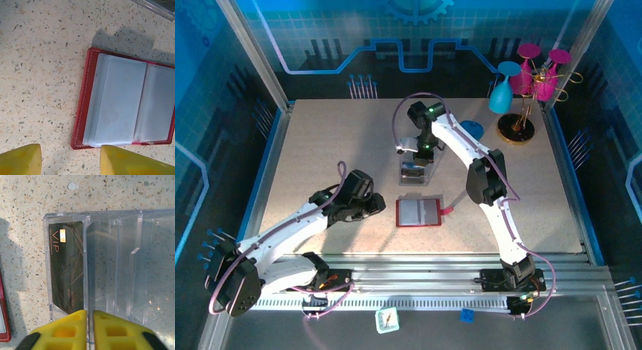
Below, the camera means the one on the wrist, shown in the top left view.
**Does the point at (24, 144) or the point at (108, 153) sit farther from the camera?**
the point at (24, 144)

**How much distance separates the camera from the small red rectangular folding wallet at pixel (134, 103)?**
approximately 22.0 cm

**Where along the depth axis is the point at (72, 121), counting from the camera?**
approximately 19.8 cm

